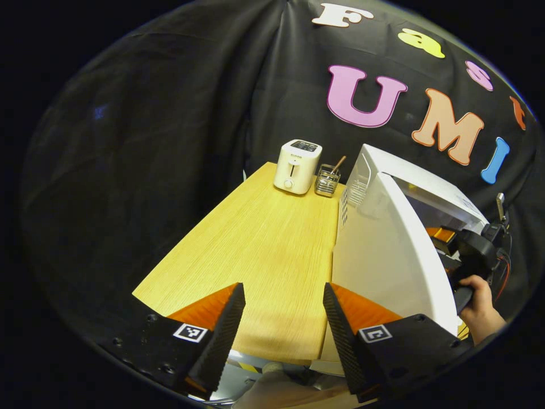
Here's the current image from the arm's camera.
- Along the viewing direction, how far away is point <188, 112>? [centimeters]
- ~42.2 cm.
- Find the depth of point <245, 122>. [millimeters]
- ~734 mm.
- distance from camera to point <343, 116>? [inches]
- ~24.8 in.
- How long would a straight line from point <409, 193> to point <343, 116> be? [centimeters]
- ~53.4 cm.
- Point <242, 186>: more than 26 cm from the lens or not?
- Yes.
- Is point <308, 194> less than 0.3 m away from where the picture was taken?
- No.
